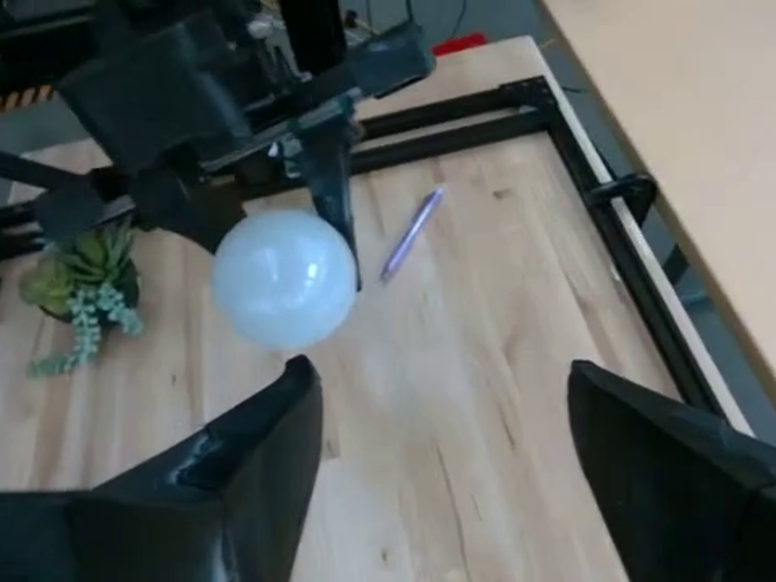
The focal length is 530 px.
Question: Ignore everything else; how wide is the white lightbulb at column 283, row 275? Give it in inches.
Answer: 2.3 in

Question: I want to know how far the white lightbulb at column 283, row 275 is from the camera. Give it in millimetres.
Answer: 201 mm

